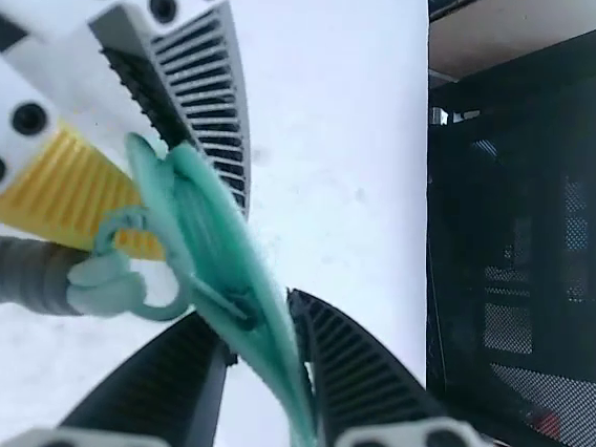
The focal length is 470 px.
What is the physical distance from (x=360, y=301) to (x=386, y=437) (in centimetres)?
35.8

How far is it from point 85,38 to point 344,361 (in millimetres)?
248

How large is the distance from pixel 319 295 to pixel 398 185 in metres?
0.157

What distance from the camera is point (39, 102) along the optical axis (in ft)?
0.274

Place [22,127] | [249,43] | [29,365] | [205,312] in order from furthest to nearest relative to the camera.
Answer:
1. [249,43]
2. [29,365]
3. [205,312]
4. [22,127]

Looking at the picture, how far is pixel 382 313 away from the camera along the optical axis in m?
0.455

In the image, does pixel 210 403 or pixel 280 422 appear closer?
pixel 210 403

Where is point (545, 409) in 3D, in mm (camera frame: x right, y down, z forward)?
(277, 209, 526)

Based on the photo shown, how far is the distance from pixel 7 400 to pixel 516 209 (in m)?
0.558

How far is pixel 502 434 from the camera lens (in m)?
0.570

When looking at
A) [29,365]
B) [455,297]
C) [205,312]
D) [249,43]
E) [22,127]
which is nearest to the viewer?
[22,127]

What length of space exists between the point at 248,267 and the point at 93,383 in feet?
0.663

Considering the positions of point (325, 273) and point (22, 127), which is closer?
point (22, 127)

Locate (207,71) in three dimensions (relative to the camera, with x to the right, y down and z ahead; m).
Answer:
(-0.022, -0.037, 0.115)

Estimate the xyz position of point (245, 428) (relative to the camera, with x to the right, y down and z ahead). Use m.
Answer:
(-0.038, 0.147, 0.337)

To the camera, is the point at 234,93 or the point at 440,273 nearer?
the point at 234,93

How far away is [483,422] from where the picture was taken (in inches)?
23.30

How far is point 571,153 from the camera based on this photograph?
1.764 ft

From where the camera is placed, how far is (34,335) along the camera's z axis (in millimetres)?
247

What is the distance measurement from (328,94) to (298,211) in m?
0.111

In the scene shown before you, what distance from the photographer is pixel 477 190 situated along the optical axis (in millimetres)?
650

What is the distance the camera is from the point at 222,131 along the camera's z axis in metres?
0.129

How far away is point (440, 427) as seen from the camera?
0.263ft
